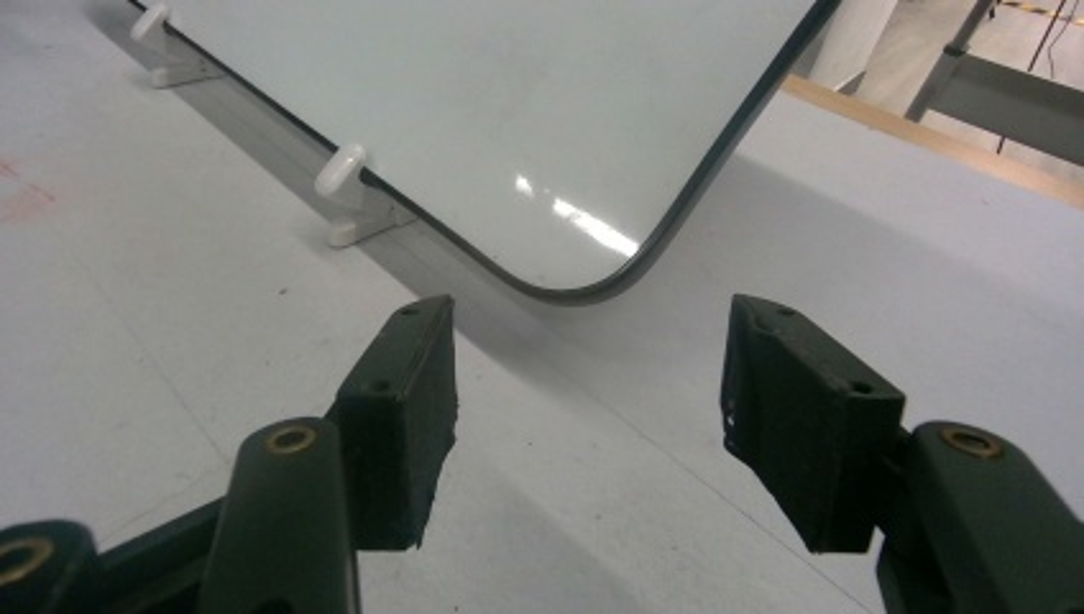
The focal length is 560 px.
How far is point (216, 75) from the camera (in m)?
0.302
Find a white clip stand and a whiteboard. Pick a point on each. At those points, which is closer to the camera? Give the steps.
White clip stand: at (366, 223), depth ~ 21.9 cm
Whiteboard: at (548, 118), depth ~ 17.9 cm
Comparison: 17.9 < 21.9
Answer: whiteboard
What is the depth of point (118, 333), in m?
0.177
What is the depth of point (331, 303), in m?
0.197
